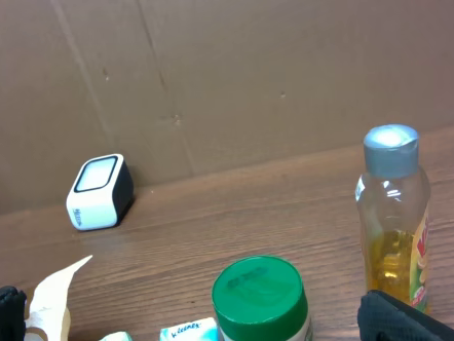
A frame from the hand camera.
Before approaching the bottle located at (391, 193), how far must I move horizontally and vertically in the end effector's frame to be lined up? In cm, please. right 12.1cm and down 2.2cm
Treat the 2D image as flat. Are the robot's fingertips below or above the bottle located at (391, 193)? below
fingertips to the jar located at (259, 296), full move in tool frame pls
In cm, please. right 4.0cm, down 9.4cm and forward 10.5cm
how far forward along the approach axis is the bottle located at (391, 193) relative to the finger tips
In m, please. 0.119m
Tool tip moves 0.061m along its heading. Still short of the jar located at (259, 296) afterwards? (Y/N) Y
